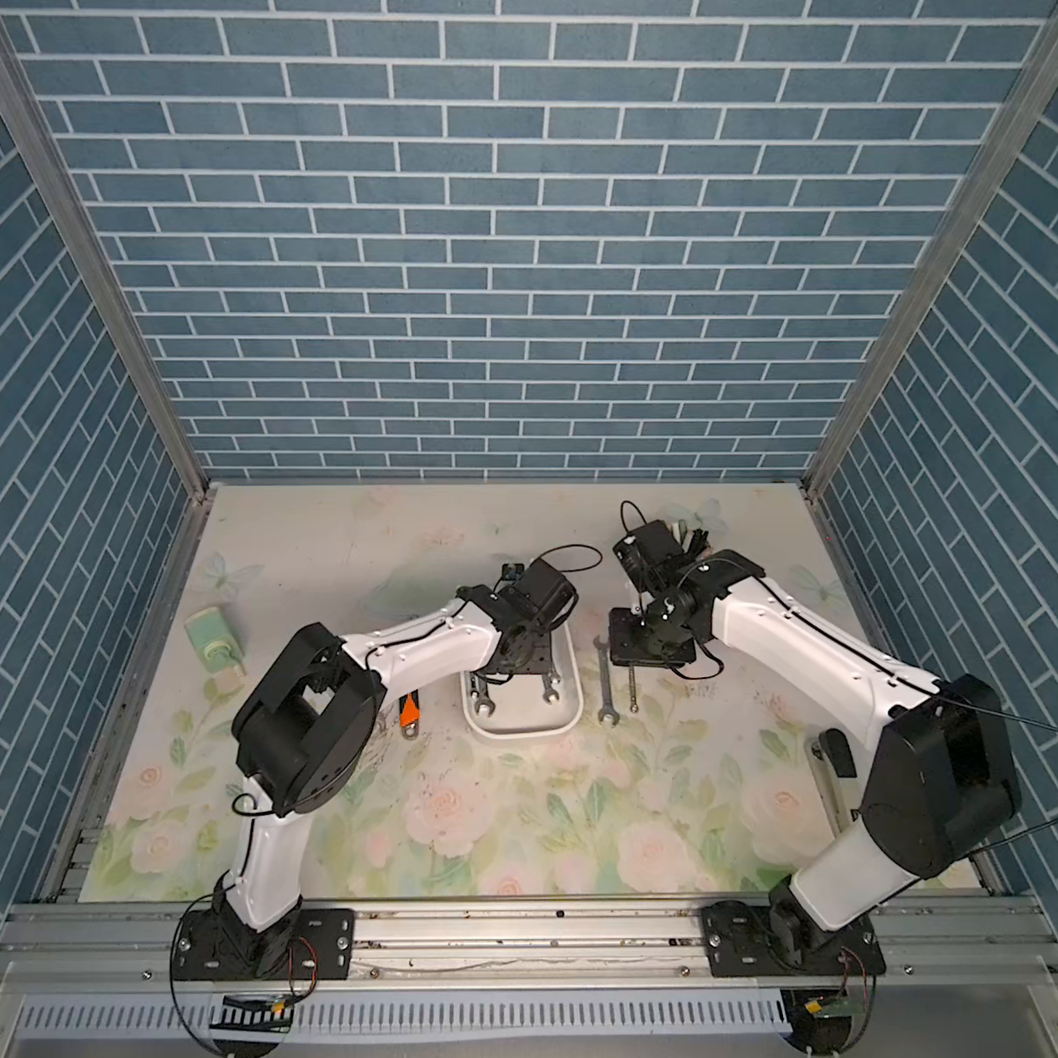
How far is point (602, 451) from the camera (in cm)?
121.5
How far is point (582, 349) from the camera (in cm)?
105.2
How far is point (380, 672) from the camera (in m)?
0.53
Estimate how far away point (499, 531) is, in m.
1.16
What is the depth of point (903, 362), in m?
1.03
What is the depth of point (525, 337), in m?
1.03
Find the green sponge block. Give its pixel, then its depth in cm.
(213, 641), 93.5 cm
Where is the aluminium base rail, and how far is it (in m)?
(624, 949), 0.763 m
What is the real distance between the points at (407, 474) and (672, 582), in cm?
72.6
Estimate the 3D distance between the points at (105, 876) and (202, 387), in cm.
73.8
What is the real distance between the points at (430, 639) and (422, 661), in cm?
2.7
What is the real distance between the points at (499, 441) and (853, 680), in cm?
79.0
